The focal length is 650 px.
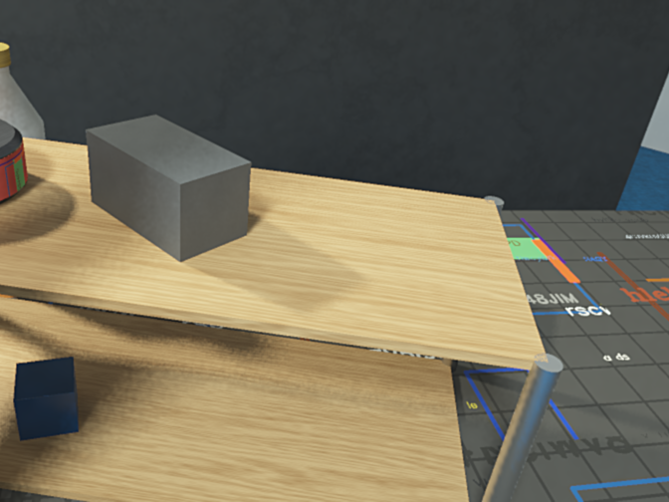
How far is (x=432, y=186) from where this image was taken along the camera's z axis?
117.1 cm

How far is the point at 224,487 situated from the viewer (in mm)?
417

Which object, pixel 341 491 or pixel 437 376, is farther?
pixel 437 376

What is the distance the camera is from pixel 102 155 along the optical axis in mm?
378

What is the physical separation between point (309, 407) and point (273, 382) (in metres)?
0.037

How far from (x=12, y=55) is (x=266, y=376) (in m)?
0.672

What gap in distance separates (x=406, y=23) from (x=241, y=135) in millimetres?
310

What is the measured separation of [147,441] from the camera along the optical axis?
1.446 ft

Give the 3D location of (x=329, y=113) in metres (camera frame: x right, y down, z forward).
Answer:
(-0.009, -0.223, 1.054)

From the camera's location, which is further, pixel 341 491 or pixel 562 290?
pixel 562 290

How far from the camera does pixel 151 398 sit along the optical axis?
0.475 meters

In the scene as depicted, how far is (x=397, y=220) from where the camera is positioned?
434 mm

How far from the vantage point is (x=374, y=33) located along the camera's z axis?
1002 mm

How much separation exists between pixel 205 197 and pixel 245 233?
0.046m

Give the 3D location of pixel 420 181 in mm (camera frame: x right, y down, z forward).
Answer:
(152, -123, 1160)

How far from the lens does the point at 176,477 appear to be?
419 mm
